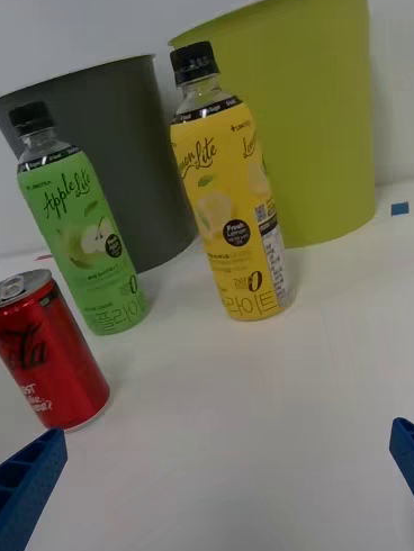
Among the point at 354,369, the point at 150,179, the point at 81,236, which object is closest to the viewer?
the point at 354,369

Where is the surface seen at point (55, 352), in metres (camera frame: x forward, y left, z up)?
(0.286, 0.097, -0.050)

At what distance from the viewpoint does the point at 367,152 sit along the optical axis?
46.5cm

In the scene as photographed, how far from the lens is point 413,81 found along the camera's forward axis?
0.533m

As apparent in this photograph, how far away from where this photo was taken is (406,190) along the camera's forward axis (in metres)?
0.546

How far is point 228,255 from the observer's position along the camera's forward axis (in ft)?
1.128

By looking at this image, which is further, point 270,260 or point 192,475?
point 270,260

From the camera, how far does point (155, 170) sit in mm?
530

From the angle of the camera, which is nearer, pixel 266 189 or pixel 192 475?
pixel 192 475

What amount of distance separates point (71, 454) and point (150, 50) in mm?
522

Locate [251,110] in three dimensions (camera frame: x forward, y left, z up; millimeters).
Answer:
(422, -42, 154)

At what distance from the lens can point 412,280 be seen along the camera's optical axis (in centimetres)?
35.3

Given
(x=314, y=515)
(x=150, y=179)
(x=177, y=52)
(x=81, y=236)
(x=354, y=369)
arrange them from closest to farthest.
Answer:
(x=314, y=515)
(x=354, y=369)
(x=177, y=52)
(x=81, y=236)
(x=150, y=179)

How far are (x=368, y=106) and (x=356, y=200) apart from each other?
3.71 inches

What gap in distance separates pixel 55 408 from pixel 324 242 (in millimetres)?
317

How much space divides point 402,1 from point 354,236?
27.6cm

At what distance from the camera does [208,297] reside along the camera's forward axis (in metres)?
0.438

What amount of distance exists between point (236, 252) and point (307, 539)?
0.207m

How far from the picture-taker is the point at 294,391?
275mm

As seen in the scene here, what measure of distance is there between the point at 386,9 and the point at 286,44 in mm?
210

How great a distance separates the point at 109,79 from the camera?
18.33 inches

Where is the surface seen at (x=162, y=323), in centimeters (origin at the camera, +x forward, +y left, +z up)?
(41.8, 4.2, -4.6)
